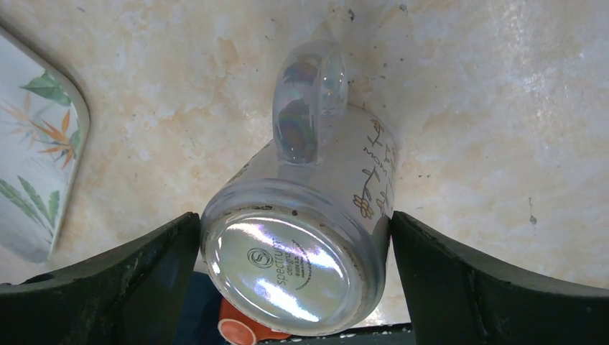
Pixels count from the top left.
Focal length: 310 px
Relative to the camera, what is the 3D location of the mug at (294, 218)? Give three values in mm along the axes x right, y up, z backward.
(-4, -16, -111)
